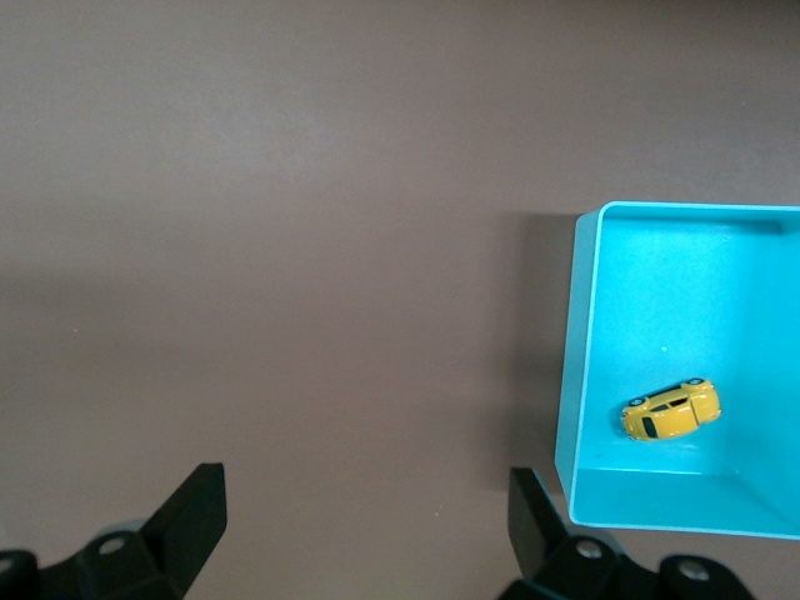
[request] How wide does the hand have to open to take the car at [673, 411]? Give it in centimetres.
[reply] Something like 5.1 cm.
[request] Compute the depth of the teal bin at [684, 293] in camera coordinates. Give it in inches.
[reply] The teal bin at [684, 293] sits about 21.2 in away.
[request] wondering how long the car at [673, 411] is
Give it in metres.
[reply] 0.106 m.
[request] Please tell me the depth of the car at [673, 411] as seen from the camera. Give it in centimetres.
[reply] The depth is 52.6 cm.
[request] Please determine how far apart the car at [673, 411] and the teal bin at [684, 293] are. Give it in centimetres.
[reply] About 13.2 cm, straight-line.
